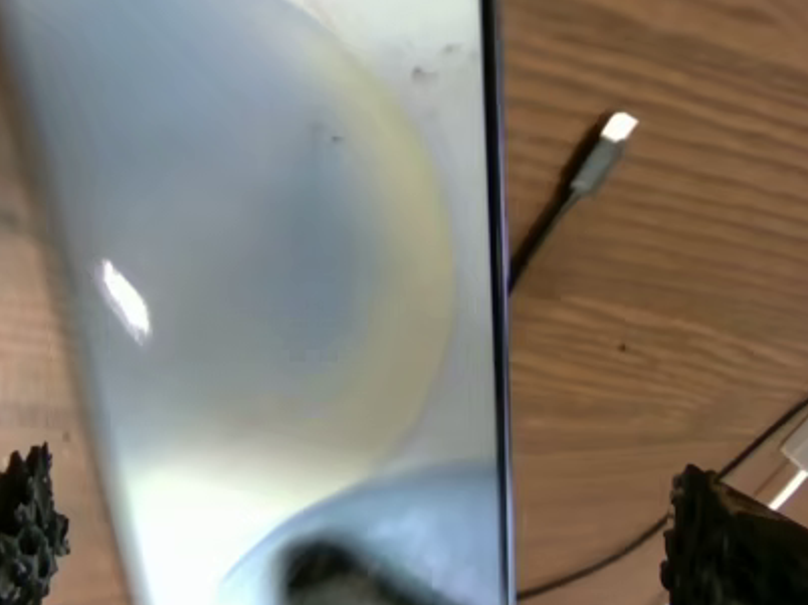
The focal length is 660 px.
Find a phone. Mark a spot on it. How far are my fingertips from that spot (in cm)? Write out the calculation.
Where the fingertips would meet: at (362, 505), depth: about 9.5 cm
Phone: at (250, 51), depth: about 15.8 cm
Ahead = object depth - fingertip depth = 15.8 - 9.5 = 6.3 cm
Right of the fingertips: about -2.8 cm
Down from the fingertips: about -8.8 cm
Distance = sqrt(ahead^2 + right^2 + down^2) = sqrt(6.3^2 + (-2.8)^2 + (-8.8)^2) = 11.2 cm
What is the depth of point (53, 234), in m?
0.165
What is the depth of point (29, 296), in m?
0.172
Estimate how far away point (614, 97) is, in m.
0.211
